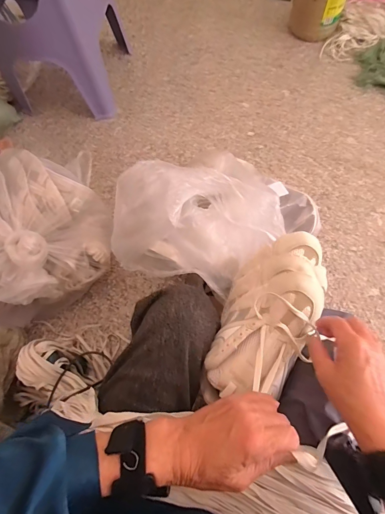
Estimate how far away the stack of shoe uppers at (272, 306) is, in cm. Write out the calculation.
Edges: (303, 232), (240, 392)
Real size ≈ 24.7 cm
Apparent size = √((303 - 240)² + (392 - 232)²) = 172 px
Focal length ≈ 310 px
Depth = focal length × real size / apparent size = 310 × 24.7 / 172 = 44.5 cm
